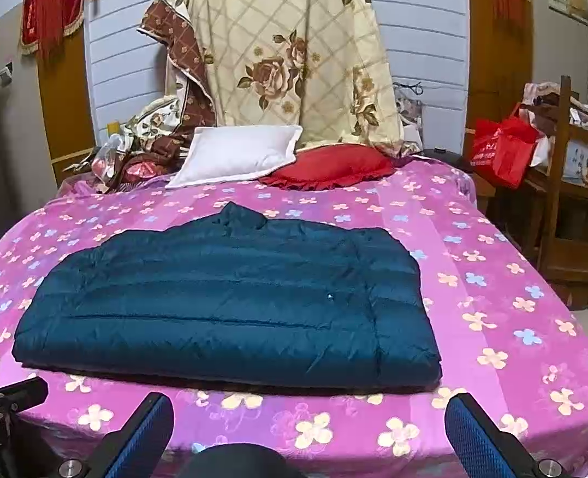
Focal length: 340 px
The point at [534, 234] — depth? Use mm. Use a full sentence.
The estimated depth of the point at [534, 234] from the camera is 1084 millimetres.
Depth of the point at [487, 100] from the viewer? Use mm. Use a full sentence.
From the lens, the point at [487, 100] is about 1307 millimetres away.
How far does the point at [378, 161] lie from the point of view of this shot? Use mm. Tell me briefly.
The point at [378, 161] is at a depth of 1082 millimetres.
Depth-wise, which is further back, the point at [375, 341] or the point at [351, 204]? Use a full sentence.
For the point at [375, 341] versus the point at [351, 204], the deeper object is the point at [351, 204].
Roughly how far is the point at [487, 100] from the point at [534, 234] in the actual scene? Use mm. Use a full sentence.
The straight-line distance between the point at [487, 100] and the point at [534, 234] is 672 millimetres.
